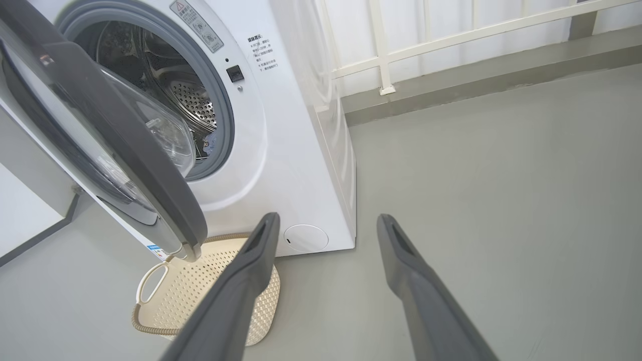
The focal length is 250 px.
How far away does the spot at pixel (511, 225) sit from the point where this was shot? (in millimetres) 498 millimetres, roughly.
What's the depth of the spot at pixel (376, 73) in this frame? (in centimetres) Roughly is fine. Looks like 106 centimetres.
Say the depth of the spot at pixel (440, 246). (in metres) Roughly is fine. I'd estimate 0.51 metres.
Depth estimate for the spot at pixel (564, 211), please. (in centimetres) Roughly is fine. Close to 48 centimetres.
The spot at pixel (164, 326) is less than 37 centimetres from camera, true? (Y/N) N
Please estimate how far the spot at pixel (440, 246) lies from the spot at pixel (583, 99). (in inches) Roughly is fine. I get 31 inches.
